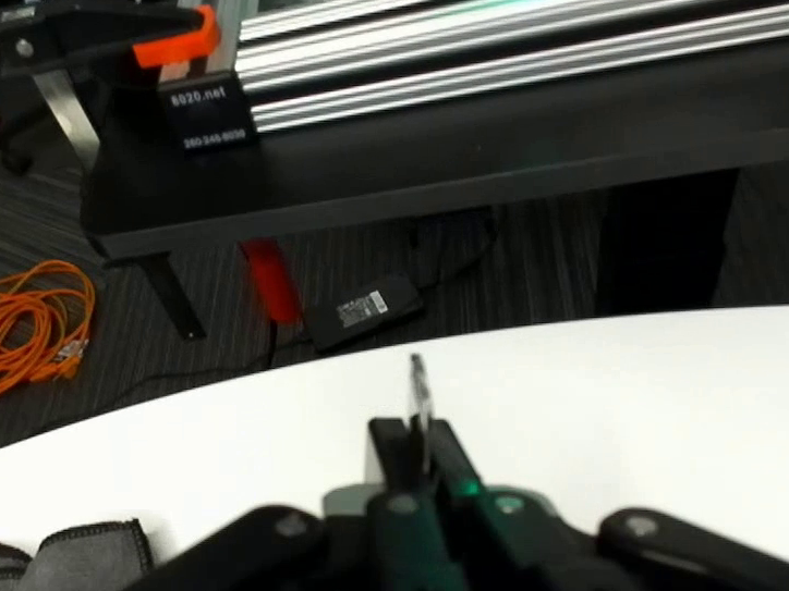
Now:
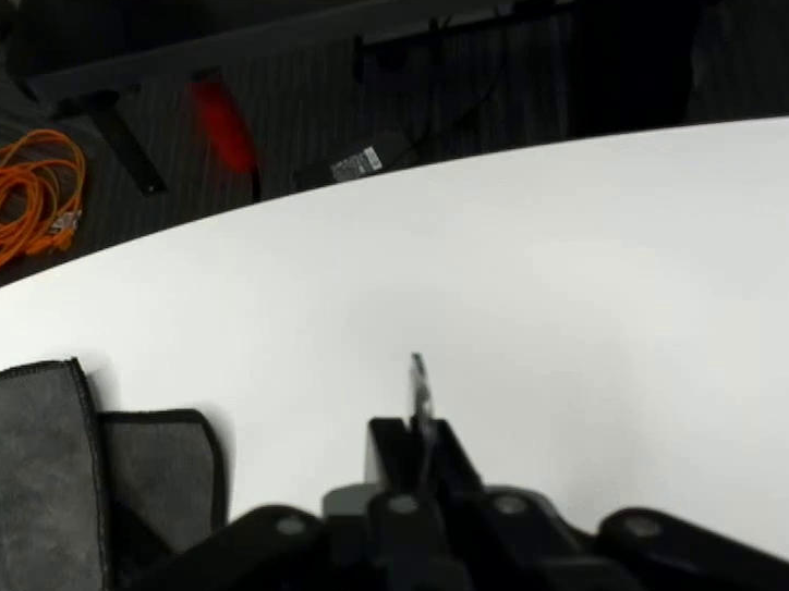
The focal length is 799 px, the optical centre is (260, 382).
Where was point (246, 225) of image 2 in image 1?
[308, 386]
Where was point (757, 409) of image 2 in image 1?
out of view
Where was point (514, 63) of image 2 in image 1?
[513, 218]
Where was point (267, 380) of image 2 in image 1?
hidden
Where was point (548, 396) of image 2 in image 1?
hidden
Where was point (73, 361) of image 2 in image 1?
[134, 523]
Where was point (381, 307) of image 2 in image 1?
hidden
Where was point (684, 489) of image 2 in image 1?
out of view
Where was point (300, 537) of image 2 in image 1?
on the gripper
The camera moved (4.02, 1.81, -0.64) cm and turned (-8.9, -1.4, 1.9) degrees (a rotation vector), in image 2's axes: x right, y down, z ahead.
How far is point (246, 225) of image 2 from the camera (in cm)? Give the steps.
Same point in image 1: (308, 386)
Lens distortion: small
Without the rotation = (308, 386) rotated by (8.9, 1.4, -1.9) degrees = (326, 259)
Parallax in x = 326 − 246 = 80 px
Pixels from centre = 326 − 260 = 66 px
Depth = (focal length × move right − pixels from centre × move ahead) / parallax = (799 × 4.02 − 66 × (-0.64)) / 80 = (3211.98 − (-42.24)) / 80 = 3254.22 / 80 = 40.7 cm
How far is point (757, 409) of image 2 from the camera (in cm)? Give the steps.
Same point in image 1: out of view, so can't triangulate
Estimated depth ≈ 29.4 cm
